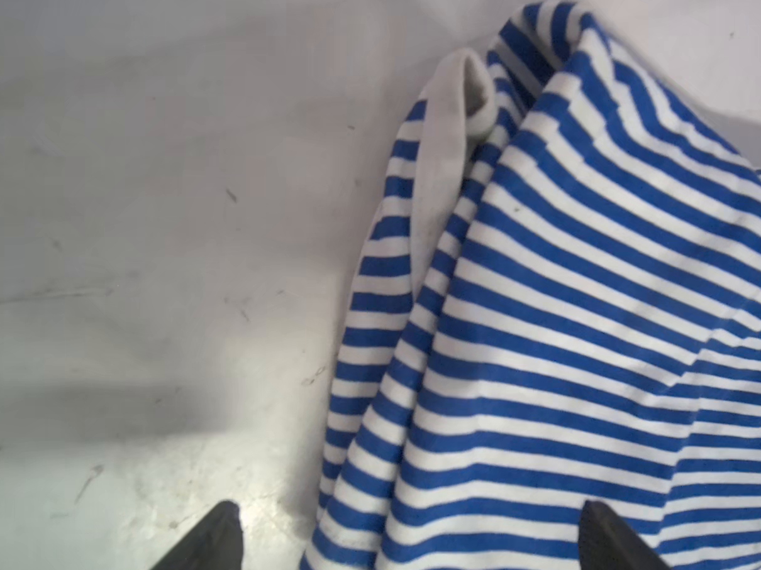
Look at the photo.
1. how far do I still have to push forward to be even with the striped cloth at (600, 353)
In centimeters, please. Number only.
5.2
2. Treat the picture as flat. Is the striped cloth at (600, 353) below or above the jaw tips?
above
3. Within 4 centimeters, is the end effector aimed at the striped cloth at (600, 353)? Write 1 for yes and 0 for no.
0
